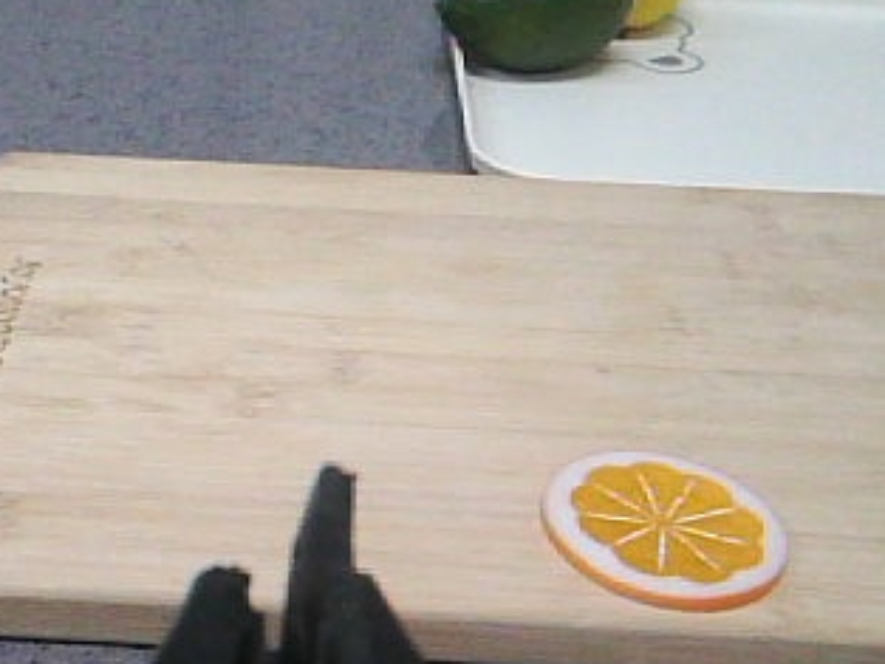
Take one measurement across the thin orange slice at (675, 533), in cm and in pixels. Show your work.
True span ≈ 5.9 cm
Edge pixels: (545, 490), (784, 570)
Span in pixels = √((784 − 545)² + (570 − 490)²) = 252 px
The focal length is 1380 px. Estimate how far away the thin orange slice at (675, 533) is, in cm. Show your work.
Distance = focal length × true span / span in pixels = 1380 × 5.9 / 252 = 32.3 cm
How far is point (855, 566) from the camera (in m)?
0.337
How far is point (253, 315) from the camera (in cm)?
42.6
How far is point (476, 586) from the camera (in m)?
0.326
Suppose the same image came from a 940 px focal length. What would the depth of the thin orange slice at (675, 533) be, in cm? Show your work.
Distance = focal length × true span / span in pixels = 940 × 5.9 / 252 = 22.0 cm
